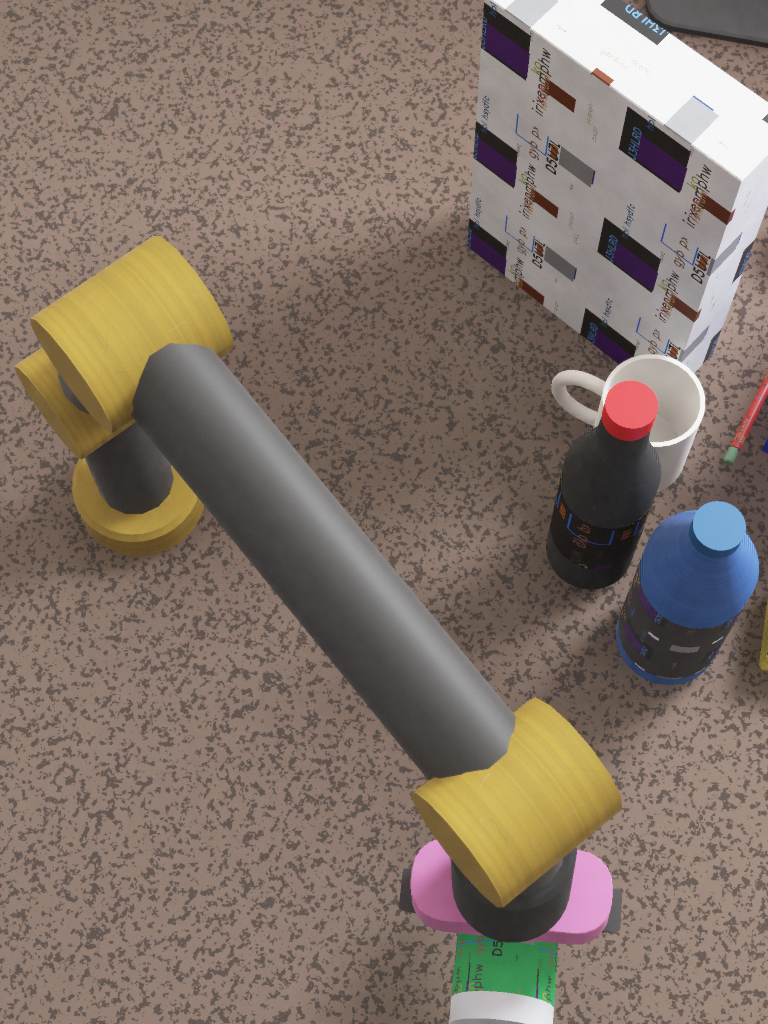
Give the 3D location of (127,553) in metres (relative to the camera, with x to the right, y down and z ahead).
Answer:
(-0.176, 0.029, 1.165)

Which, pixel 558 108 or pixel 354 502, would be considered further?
pixel 354 502

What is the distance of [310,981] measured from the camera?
3.492 ft

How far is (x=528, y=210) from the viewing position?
1.151 meters

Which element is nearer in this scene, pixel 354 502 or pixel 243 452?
pixel 243 452

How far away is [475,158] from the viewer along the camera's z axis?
1.151 m

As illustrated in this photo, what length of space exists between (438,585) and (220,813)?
0.699 ft

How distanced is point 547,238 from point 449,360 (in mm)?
120

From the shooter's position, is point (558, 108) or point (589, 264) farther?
point (589, 264)

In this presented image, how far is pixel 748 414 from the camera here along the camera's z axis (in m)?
1.200

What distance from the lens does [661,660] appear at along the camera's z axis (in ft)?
3.574

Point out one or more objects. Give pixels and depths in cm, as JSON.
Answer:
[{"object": "bottle", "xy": [606, 491], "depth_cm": 101.7}]

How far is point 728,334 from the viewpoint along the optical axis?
1.232 metres

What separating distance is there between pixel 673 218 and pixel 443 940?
47.2 cm

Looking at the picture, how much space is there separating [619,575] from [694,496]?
0.085 meters

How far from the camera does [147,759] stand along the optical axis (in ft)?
3.669

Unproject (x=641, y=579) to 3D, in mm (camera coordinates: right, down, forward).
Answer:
(156, 41, 1027)

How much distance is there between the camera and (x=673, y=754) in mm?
1116
